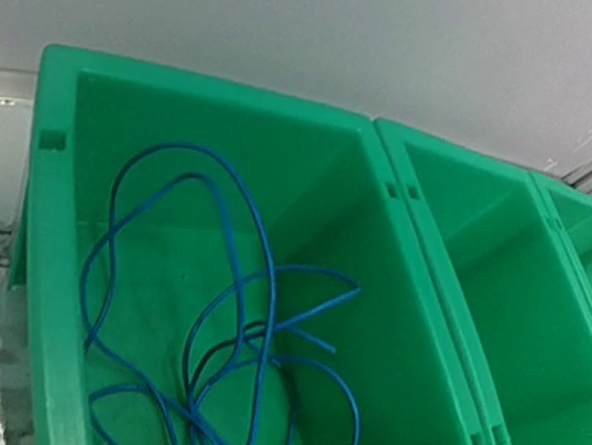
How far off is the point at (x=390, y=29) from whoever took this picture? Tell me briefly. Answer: About 0.281 m from the camera.
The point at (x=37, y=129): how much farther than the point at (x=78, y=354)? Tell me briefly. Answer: Something like 0.021 m.
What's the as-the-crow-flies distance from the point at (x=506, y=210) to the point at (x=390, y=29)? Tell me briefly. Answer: About 0.122 m.
